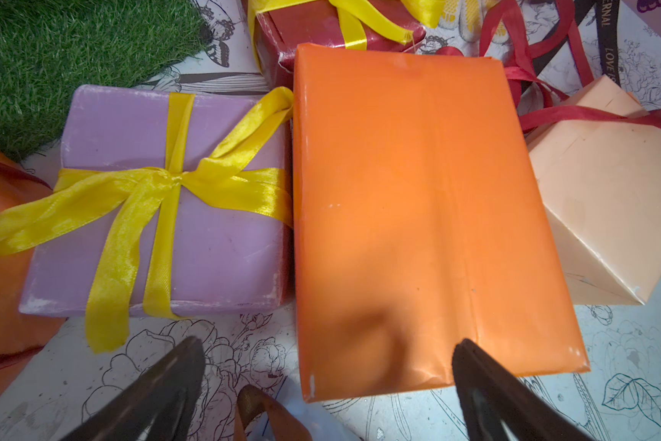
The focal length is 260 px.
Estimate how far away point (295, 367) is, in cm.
20.1
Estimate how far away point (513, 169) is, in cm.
14.7
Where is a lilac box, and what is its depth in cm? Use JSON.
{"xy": [231, 246], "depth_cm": 14.7}
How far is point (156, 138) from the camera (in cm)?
15.6
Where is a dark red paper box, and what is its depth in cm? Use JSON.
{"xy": [307, 23], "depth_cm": 20.1}
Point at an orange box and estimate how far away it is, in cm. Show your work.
Pixel: (427, 257)
Endpoints: (409, 54), (446, 385)
Size in pixels = √((446 - 409)² + (385 - 54)²) = 333 px
True size ≈ 16.7 cm
Distance from the camera = focal length · true size / size in pixels = 260 · 16.7 / 333 = 13.0 cm
